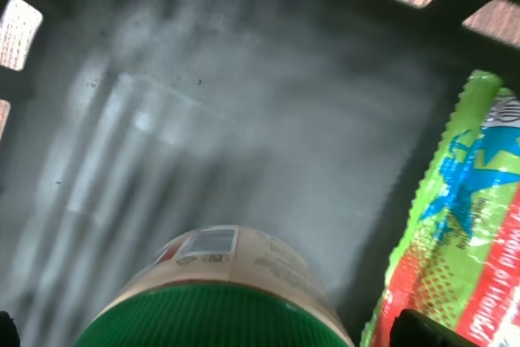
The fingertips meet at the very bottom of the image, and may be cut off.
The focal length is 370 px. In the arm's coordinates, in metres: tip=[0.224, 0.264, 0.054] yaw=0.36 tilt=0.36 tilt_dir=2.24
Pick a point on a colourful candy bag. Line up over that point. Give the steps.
Colourful candy bag: at (476, 271)
Spot straight below the gripper: (215, 284)
Error right in the image ≈ 0.074 m
Error up in the image ≈ 0.015 m
Image right, in the arm's axes = (cos(yaw), sin(yaw)) = (cos(0.36), sin(0.36)) = (0.936, 0.352)
Image up, in the arm's axes = (-sin(yaw), cos(yaw)) = (-0.352, 0.936)
Move = error right × image right + error up × image up = 0.074 × (0.936, 0.352) + 0.015 × (-0.352, 0.936) = (0.064, 0.040) m
New position = tip + move = (0.224, 0.264) + (0.064, 0.040) = (0.288, 0.304) m
Distance to move = √(0.064² + 0.040²) = 0.075 m
Lined up already (within 0.02 m)? 0.075 ≥ 0.02, so no
